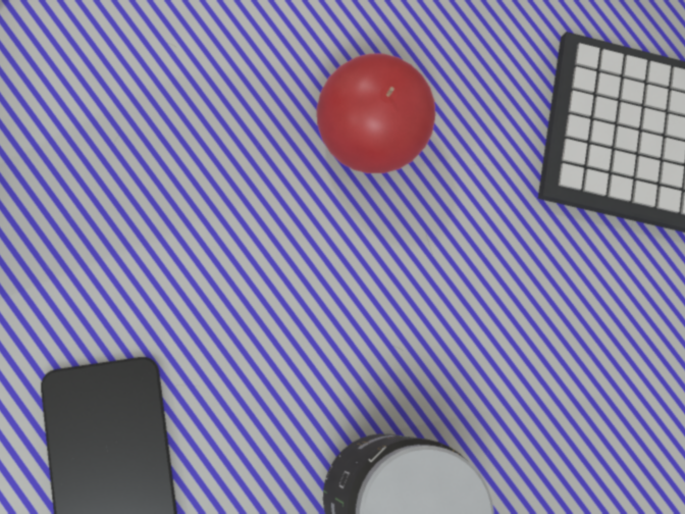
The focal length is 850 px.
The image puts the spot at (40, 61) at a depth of 0.582 m.
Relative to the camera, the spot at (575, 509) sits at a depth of 0.595 m.
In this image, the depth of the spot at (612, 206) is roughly 0.625 m.
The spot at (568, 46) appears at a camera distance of 0.641 m.
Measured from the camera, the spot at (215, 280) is 0.578 m away.
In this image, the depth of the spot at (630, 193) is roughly 0.626 m.
